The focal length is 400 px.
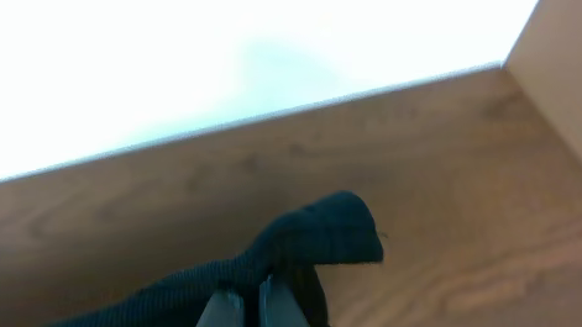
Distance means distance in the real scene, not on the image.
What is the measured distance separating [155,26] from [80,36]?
8.9 centimetres

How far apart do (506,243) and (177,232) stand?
1.424ft

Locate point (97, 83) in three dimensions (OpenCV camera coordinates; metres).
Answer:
(-0.260, -0.108, 0.510)

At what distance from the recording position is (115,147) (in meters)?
0.616

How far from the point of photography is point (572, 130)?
0.621 metres

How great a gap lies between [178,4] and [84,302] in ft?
1.310

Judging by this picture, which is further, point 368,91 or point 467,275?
point 368,91

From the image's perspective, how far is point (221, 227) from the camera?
559 millimetres

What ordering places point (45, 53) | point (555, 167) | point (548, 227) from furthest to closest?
point (555, 167)
point (548, 227)
point (45, 53)

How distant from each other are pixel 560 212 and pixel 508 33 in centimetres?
28.6

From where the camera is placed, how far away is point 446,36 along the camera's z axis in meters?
0.626

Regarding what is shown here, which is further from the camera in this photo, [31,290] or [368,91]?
[368,91]

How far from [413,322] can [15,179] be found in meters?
0.622

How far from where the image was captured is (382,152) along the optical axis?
623 mm

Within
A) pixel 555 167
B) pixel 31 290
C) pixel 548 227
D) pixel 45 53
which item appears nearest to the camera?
pixel 45 53

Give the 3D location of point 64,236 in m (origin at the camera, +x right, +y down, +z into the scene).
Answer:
(-0.329, 0.106, 0.552)

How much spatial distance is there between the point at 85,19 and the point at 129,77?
9.7cm

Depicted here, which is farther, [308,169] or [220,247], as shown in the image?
[308,169]

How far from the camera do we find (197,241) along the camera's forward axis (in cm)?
54.8

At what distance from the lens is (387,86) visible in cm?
68.4

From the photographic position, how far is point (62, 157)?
60.0cm

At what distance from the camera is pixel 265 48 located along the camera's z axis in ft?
1.791

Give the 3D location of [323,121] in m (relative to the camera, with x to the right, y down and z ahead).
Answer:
(0.050, -0.068, 0.658)
